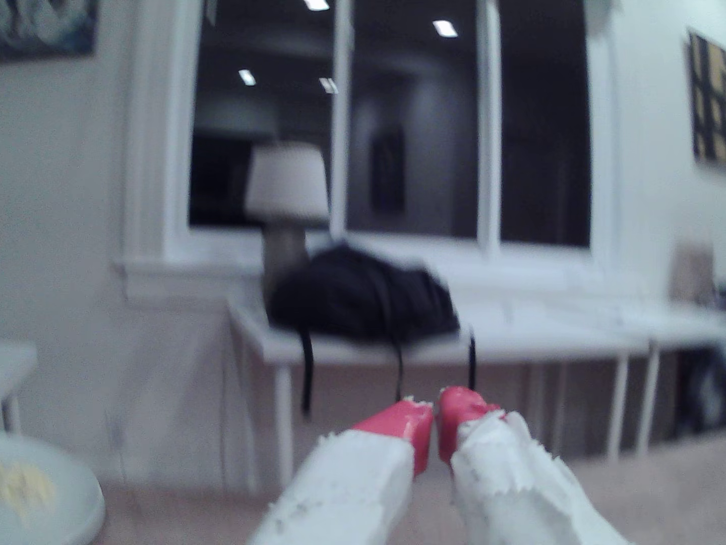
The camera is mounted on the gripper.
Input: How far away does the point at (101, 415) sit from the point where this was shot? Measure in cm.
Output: approx. 127.2 centimeters
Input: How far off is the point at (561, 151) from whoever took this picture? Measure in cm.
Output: approx. 159.2 centimeters
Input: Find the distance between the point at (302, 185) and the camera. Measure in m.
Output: approx. 0.967 meters
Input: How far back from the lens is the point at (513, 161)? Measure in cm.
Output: approx. 155.6 centimeters
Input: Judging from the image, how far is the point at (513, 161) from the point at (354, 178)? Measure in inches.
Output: approx. 17.1 inches
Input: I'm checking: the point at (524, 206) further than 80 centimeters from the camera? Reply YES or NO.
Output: YES
